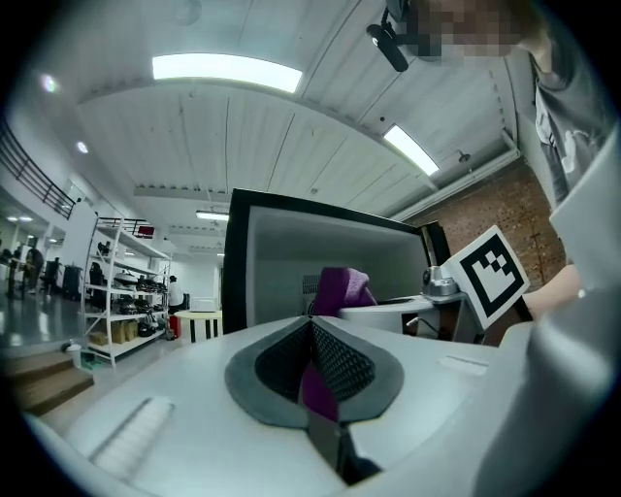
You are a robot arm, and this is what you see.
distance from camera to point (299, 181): 238 centimetres
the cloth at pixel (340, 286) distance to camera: 16 centimetres
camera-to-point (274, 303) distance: 33 centimetres
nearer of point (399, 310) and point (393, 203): point (399, 310)
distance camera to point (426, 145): 152 centimetres
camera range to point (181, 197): 208 centimetres
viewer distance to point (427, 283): 14 centimetres
